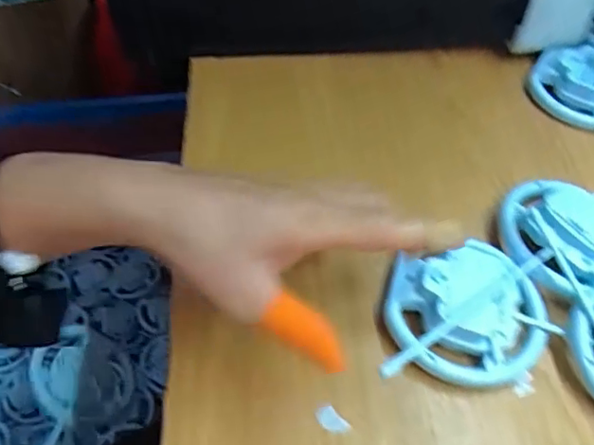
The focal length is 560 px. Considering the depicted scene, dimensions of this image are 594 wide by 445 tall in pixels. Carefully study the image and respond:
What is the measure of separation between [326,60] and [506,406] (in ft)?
1.225

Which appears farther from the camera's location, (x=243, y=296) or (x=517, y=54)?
(x=517, y=54)

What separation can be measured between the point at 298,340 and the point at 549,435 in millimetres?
165

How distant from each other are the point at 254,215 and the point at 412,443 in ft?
0.538

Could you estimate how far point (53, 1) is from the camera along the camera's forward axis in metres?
1.142

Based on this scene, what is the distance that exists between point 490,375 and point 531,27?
36.7 centimetres

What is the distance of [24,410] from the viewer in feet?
3.172

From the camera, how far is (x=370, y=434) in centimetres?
31.5

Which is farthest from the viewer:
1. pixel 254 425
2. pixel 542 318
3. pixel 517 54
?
pixel 517 54

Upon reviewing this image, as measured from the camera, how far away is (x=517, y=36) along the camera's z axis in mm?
543

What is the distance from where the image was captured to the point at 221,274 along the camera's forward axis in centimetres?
26.2

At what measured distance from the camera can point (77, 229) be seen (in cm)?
26.7

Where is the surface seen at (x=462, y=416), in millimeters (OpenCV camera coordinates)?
(97, 114, 325)

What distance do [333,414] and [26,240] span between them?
7.35 inches

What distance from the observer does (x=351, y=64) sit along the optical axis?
1.893 feet

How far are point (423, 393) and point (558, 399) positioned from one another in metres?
0.081

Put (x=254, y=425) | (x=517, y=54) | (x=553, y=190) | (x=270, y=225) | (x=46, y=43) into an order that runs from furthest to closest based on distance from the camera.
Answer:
1. (x=46, y=43)
2. (x=517, y=54)
3. (x=553, y=190)
4. (x=254, y=425)
5. (x=270, y=225)

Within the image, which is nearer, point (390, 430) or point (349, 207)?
point (349, 207)

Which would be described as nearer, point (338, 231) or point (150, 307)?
point (338, 231)

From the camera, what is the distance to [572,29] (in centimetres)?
54.1

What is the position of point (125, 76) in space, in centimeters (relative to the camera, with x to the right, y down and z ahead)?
(-33.5, -28.6, 110.5)

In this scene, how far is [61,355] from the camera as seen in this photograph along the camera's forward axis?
549 mm

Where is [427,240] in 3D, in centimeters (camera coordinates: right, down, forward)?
(6.6, 0.9, 28.0)
